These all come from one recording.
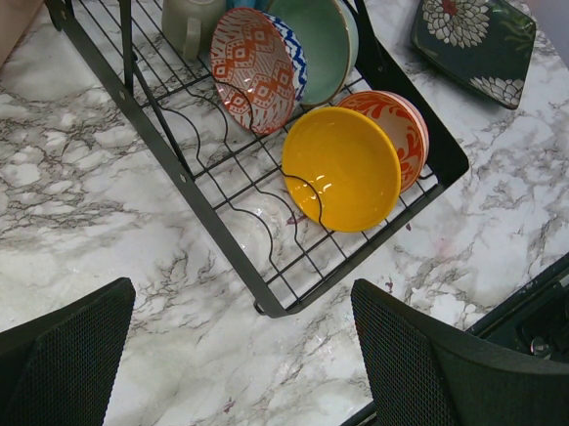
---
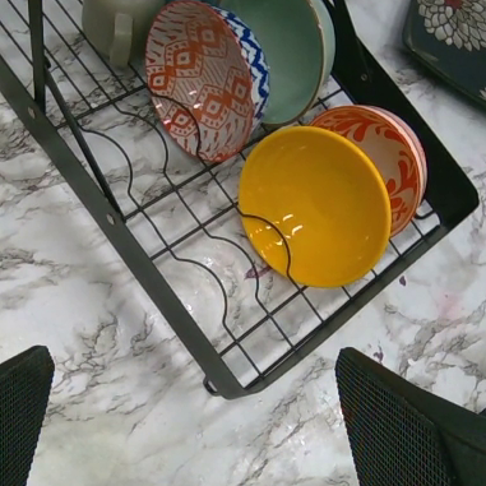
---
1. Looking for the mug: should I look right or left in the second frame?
left
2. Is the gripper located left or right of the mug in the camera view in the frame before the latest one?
right
